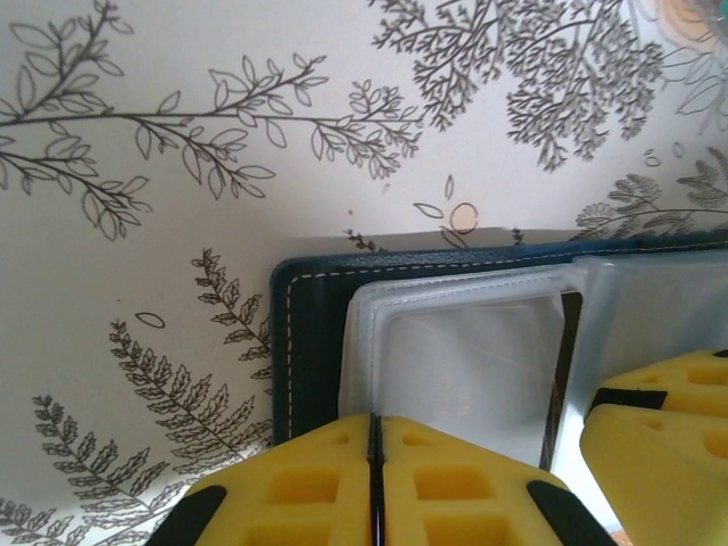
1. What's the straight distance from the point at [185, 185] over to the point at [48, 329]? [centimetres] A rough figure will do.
3cm
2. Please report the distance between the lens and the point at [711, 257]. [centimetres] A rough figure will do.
13cm
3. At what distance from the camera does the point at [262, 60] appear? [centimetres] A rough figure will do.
8cm
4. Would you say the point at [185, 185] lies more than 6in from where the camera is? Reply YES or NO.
NO
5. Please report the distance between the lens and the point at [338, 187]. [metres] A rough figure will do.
0.09m
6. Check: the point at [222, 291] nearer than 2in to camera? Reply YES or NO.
NO
